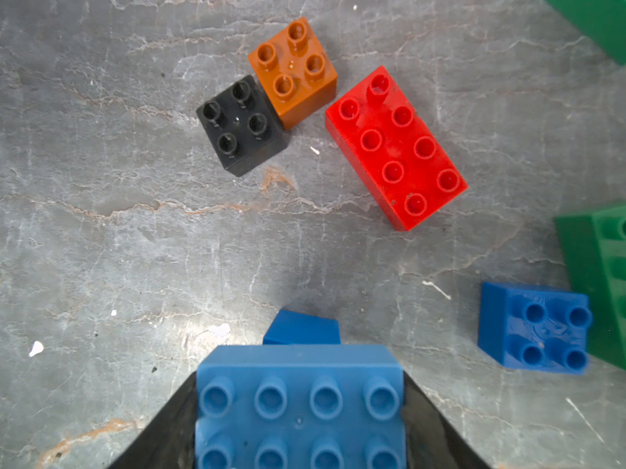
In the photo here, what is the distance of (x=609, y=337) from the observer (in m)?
0.119

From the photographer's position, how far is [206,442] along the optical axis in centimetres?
7.6

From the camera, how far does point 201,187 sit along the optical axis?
0.470 ft

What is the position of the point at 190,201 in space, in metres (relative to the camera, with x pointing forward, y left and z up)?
(0.144, 0.069, 0.017)

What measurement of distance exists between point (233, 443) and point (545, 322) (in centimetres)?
12.9

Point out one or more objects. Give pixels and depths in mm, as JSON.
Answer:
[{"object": "orange square", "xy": [293, 71], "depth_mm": 121}, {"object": "black square", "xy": [242, 124], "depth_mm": 122}, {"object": "blue square", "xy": [534, 331], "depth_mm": 116}, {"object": "light blue oblong lego brick", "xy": [298, 406], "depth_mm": 77}, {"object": "darker blue brick", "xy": [301, 328], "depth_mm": 125}]

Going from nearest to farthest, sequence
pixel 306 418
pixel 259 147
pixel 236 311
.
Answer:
pixel 306 418 < pixel 259 147 < pixel 236 311

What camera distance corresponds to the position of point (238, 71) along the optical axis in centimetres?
14.2

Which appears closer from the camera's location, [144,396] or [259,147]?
[259,147]

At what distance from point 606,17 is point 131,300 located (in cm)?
26.6

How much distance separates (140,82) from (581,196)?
0.236 meters

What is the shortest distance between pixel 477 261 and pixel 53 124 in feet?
0.814

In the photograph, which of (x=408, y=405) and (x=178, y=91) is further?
(x=178, y=91)

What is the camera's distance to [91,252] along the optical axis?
147mm

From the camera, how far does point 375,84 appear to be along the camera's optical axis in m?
0.121

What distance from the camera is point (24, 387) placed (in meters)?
0.150

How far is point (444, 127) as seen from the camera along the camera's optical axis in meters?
0.136

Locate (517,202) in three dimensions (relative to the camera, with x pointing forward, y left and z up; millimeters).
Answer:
(135, -100, 15)
